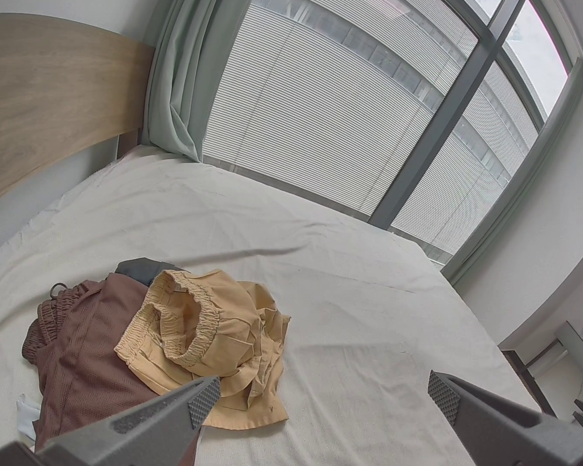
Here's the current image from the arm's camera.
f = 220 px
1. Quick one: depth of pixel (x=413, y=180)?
140.3 cm
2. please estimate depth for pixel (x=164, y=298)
36.8 cm
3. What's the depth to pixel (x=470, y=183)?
147.2 cm
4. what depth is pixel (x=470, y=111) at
119.7 cm
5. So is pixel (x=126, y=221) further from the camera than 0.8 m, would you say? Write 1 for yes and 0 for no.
0
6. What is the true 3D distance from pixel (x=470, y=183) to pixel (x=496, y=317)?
119.8 cm
